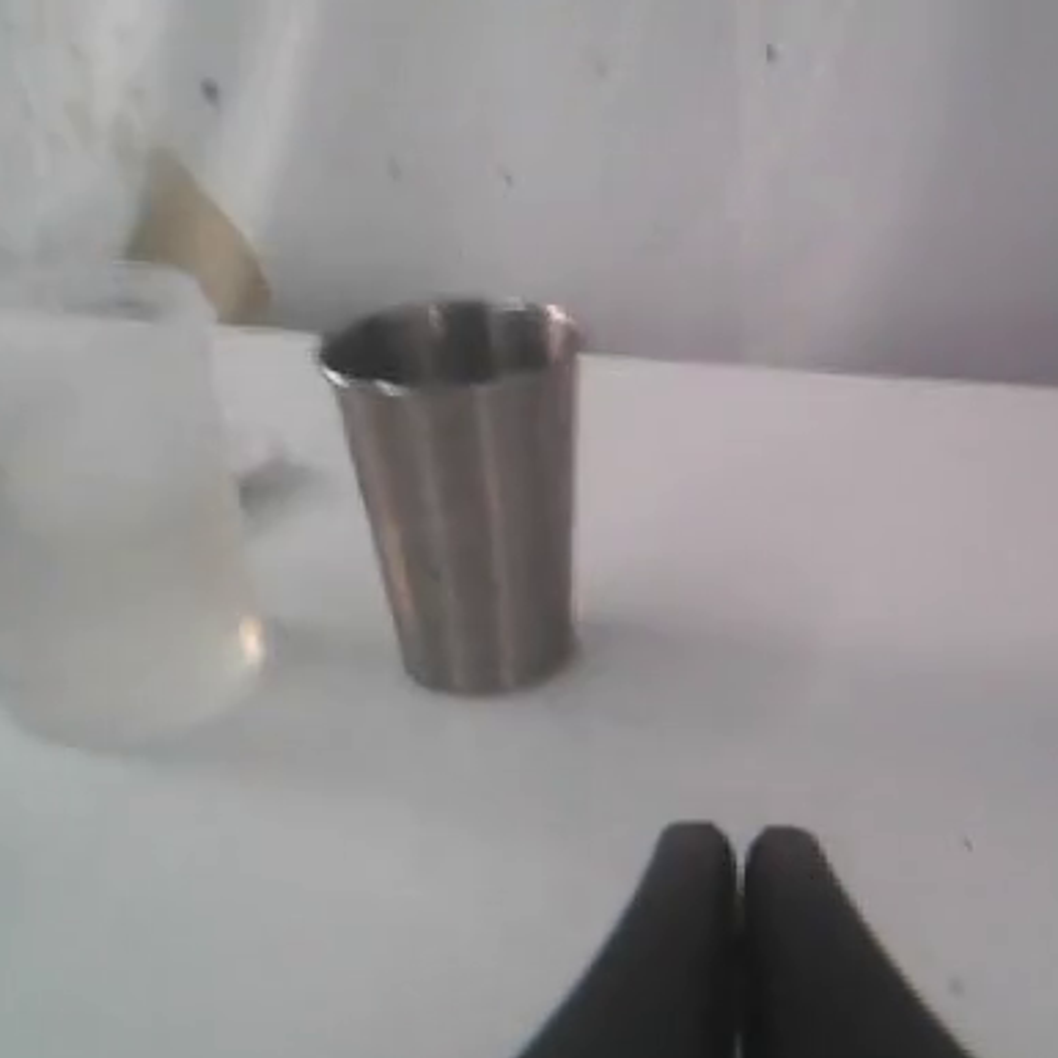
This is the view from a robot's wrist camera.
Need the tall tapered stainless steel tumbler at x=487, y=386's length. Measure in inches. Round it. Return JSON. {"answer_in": 5}
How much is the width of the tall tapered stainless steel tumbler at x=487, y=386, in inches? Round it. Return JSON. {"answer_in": 3}
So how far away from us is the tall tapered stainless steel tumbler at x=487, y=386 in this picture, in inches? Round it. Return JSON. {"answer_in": 16}
